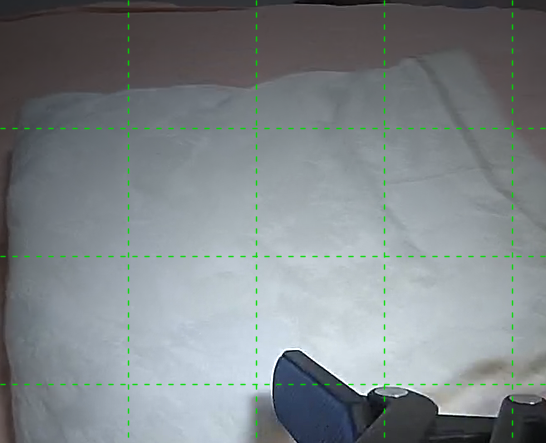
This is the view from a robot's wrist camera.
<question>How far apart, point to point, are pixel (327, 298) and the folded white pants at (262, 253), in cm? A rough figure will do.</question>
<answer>3 cm</answer>
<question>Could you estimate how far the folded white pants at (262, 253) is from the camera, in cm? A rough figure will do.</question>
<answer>The folded white pants at (262, 253) sits about 23 cm away.</answer>
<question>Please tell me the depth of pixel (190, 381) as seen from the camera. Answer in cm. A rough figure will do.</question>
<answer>I'd say 17 cm.</answer>
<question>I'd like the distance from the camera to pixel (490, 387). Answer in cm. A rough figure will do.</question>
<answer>Its depth is about 19 cm.</answer>
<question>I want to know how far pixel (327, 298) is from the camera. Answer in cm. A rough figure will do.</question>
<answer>I'd say 21 cm.</answer>
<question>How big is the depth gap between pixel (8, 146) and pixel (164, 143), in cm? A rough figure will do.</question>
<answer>Just about 9 cm.</answer>
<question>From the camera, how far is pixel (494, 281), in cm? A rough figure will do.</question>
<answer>23 cm.</answer>
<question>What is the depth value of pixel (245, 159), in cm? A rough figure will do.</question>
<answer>That's 26 cm.</answer>
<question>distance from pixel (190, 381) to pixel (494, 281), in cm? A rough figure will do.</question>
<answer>It comes to 12 cm.</answer>
